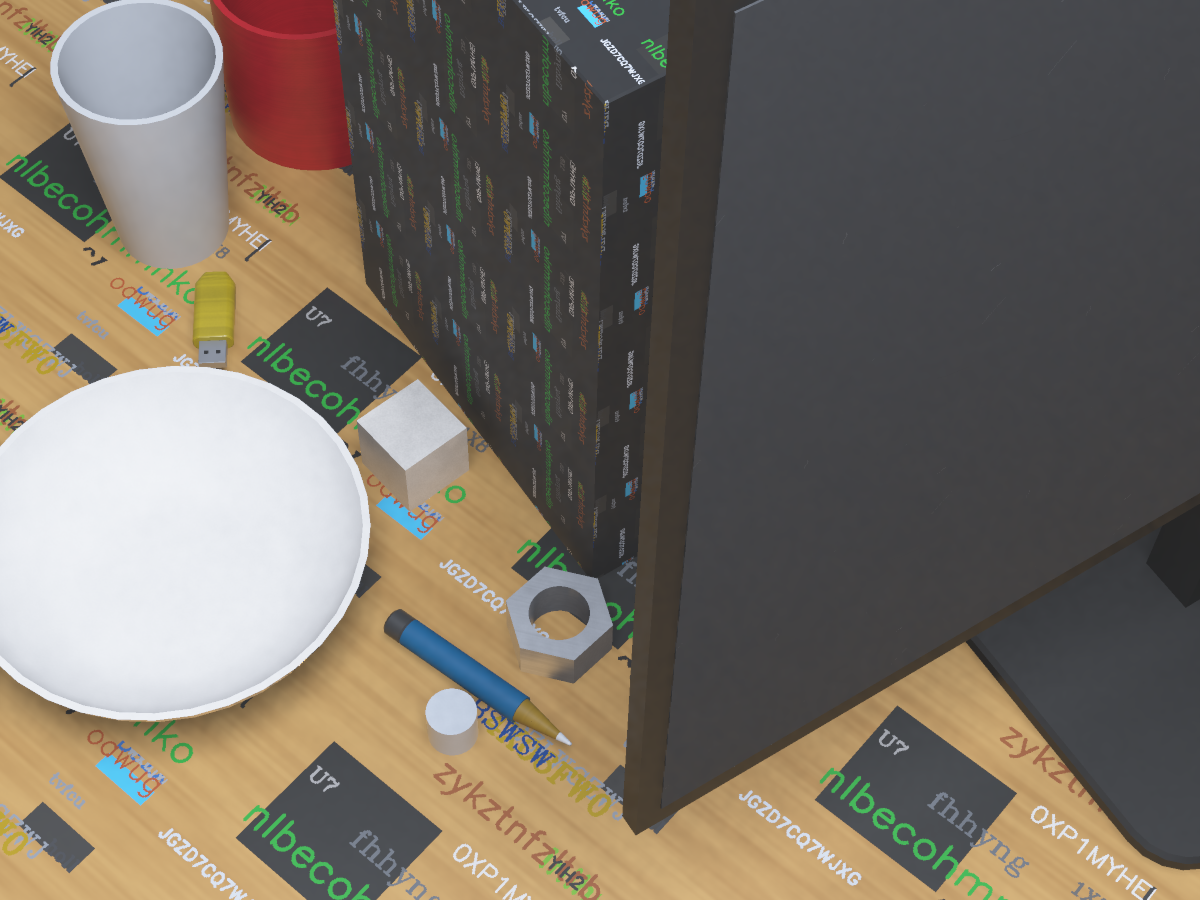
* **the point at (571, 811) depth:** 881 mm.
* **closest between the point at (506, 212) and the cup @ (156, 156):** The point at (506, 212).
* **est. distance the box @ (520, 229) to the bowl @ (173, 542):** 231 mm.
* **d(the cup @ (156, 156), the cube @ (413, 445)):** 163 mm.
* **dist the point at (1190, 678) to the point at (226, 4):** 521 mm.
